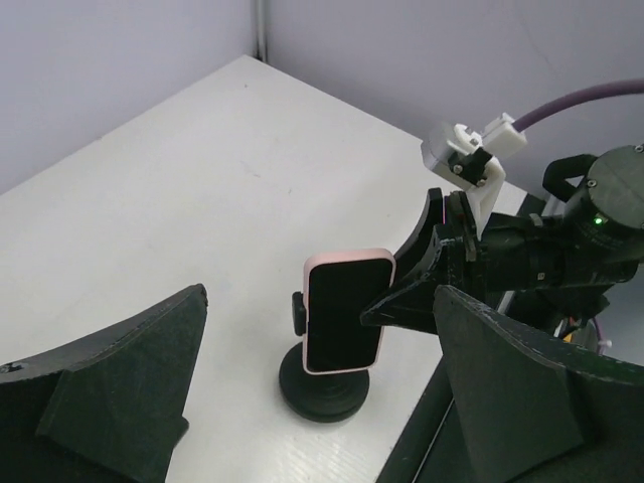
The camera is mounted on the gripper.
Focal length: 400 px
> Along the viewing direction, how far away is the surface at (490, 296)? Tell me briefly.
Estimated at 30.1 centimeters.
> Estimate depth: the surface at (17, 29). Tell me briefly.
Roughly 53.6 centimeters.
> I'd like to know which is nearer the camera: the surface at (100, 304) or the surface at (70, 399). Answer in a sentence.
The surface at (70, 399) is nearer the lens.
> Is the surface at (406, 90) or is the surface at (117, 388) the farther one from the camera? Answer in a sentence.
The surface at (406, 90) is further away.
